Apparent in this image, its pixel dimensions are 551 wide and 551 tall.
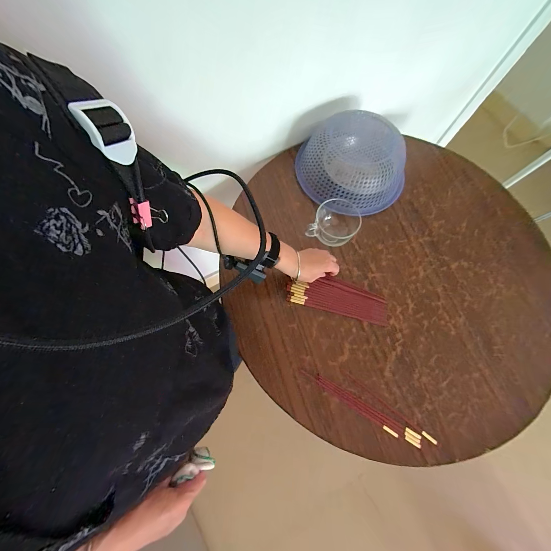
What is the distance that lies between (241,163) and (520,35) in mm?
1016

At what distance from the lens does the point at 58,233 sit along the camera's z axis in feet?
0.45

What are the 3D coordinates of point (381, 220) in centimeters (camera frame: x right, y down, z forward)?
(28.5, -14.7, 63.5)

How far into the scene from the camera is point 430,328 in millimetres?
554

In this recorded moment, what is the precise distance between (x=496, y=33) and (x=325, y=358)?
109.7cm

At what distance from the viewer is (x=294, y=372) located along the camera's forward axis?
514 millimetres

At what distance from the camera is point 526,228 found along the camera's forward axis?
0.65 meters

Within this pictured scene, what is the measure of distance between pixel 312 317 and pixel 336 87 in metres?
0.81

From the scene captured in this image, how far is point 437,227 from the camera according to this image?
25.19 inches

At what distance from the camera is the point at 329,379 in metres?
0.51

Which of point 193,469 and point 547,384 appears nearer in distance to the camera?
point 193,469

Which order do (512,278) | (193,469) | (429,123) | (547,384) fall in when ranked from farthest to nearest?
(429,123)
(512,278)
(547,384)
(193,469)

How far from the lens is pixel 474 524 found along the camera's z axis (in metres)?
1.21

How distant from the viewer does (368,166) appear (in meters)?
0.56

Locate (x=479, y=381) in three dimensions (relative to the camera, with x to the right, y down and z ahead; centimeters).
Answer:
(45.4, 23.6, 52.7)

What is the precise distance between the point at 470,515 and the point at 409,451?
4.645 ft

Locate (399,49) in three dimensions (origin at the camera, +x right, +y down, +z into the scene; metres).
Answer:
(0.346, -0.630, 0.658)

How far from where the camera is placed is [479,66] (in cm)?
83.3

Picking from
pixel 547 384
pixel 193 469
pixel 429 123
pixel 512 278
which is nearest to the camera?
pixel 193 469

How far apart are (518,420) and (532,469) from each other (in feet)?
4.32

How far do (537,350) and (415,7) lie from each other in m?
0.83

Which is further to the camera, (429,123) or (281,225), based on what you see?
(429,123)

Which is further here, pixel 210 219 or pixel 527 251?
pixel 527 251
